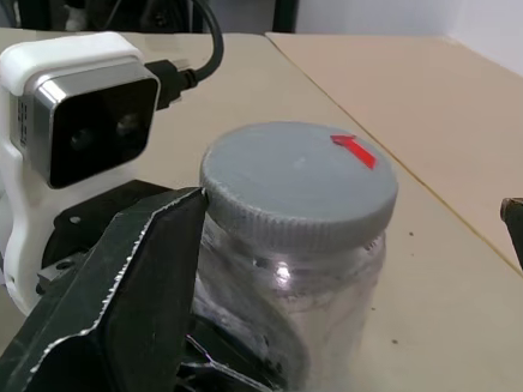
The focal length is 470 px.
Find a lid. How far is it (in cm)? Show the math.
Location: (290, 186)
Opposite edges: (205, 187), (397, 187)
Size in pixels = 397 - 205 = 192 px
Actual size ≈ 4.7 cm
Distance from the camera = focal length × actual size / size in pixels = 470 × 4.7 / 192 = 11.5 cm
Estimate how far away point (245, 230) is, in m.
0.10
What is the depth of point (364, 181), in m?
0.12
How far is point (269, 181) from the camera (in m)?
0.11
